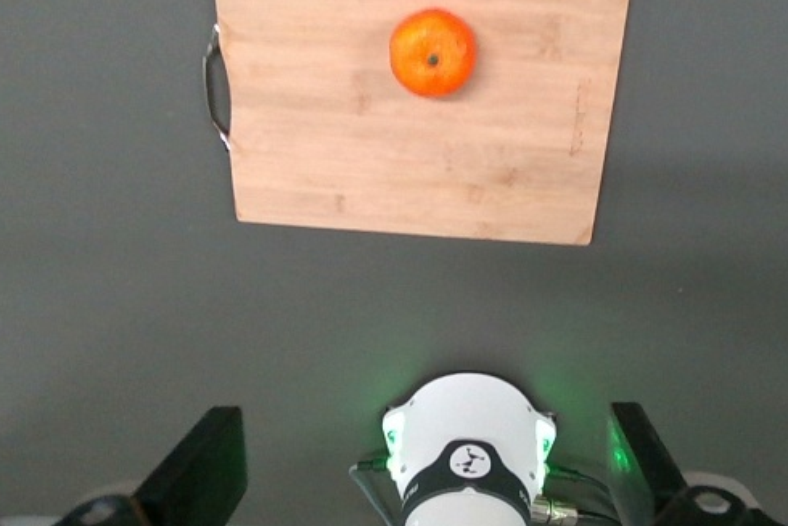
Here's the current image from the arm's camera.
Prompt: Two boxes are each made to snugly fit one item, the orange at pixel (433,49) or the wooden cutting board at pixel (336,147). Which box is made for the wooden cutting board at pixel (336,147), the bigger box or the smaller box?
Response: The bigger box

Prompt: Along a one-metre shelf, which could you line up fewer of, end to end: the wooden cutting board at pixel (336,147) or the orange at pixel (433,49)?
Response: The wooden cutting board

